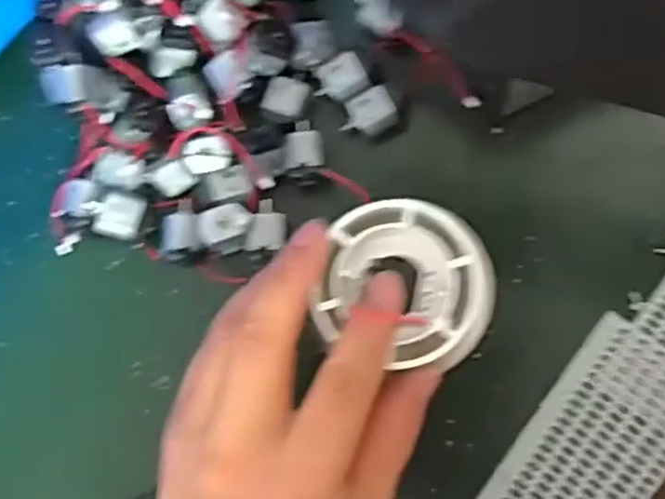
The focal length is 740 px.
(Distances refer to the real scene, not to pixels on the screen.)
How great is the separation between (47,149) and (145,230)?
0.066m

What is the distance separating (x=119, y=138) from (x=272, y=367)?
0.509ft

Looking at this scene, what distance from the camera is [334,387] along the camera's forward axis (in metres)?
0.222

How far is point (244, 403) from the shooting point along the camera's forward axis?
22.1 cm

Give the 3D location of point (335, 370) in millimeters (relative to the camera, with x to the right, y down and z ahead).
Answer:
(1, 36, 223)

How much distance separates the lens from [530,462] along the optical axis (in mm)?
304

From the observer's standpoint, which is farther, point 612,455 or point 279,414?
point 612,455

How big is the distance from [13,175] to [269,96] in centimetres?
13.0

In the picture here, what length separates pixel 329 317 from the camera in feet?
0.786

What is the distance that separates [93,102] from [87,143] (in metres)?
0.028

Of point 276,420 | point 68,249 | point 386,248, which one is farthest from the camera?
point 68,249

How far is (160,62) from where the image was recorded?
331 millimetres

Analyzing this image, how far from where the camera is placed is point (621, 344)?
304mm

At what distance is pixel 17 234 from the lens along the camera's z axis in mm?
346

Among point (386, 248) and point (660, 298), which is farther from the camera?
point (660, 298)

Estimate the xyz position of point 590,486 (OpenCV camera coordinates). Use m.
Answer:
(0.105, 0.096, 0.299)

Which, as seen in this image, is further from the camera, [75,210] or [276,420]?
[75,210]

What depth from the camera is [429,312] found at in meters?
0.238

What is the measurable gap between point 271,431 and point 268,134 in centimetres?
13.9

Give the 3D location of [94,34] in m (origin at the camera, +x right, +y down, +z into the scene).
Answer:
(-0.104, -0.094, 0.322)

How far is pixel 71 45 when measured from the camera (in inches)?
12.69

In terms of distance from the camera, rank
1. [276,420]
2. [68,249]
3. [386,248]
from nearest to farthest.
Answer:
[276,420]
[386,248]
[68,249]

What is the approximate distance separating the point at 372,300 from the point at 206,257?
0.120 meters
